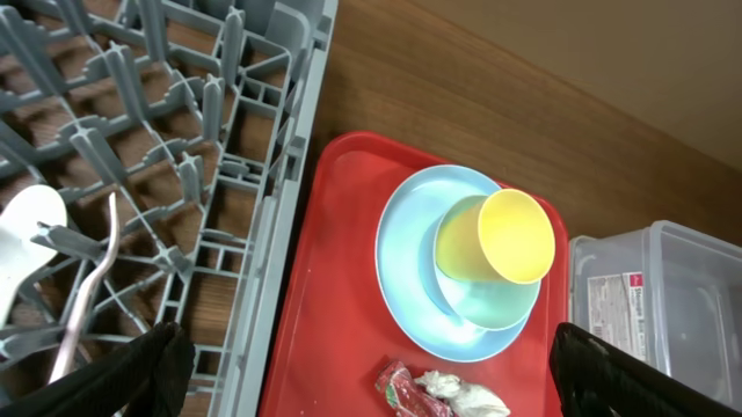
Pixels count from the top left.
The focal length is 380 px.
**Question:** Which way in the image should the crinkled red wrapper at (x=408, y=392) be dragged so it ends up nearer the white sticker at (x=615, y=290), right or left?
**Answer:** right

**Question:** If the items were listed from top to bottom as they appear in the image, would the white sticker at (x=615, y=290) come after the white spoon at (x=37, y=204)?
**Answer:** yes

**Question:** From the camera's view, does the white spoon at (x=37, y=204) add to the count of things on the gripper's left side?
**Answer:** yes

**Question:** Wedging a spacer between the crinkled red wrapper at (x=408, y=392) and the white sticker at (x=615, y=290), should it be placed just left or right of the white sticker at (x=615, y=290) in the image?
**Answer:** left

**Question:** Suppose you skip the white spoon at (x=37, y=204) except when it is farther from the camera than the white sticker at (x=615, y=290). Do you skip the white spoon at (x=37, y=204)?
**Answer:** yes

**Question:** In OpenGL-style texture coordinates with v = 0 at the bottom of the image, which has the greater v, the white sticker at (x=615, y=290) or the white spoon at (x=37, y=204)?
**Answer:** the white spoon

